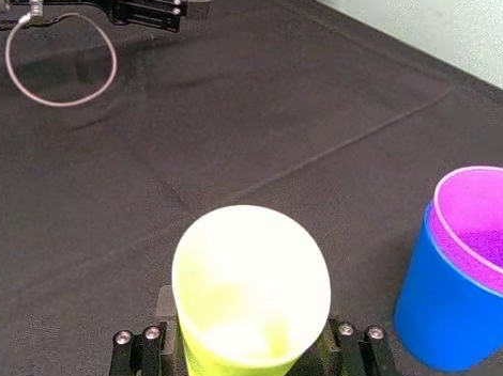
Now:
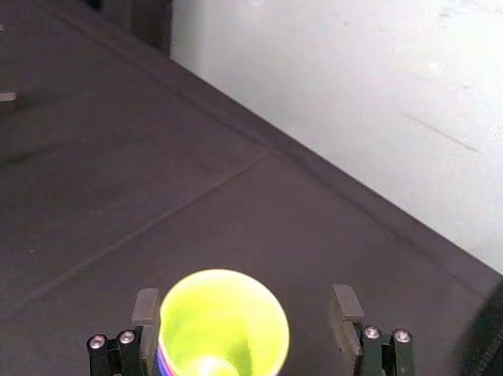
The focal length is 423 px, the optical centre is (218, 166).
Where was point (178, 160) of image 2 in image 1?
[353, 92]
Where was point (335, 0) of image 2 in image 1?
out of view
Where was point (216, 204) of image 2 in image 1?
[405, 134]
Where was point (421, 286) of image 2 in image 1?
out of view
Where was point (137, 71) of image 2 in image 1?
[293, 14]
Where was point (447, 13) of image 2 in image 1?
out of view
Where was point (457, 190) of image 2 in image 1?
out of view
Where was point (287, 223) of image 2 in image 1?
[494, 158]
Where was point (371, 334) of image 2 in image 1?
on the gripper
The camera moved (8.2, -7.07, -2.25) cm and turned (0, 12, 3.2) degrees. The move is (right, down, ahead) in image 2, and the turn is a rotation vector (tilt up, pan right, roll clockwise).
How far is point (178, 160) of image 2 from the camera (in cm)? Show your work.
Same point in image 1: (353, 92)
Lens distortion: small
With the camera's turn undone = (353, 92) rotated by (0, -12, -3.2) degrees = (256, 90)
Shift in x = 256 - 178 = 78 px
Pixels from centre = 256 - 218 = 38 px
Depth = (focal length * move right - pixels from centre * move ahead) / shift = (423 * 8.2 - 38 * (-2.25)) / 78 = (3468.6 - (-85.5)) / 78 = 3554.1 / 78 = 45.6 cm
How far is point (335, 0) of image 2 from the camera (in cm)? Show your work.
Same point in image 1: out of view, so can't triangulate
Depth: about 68.1 cm
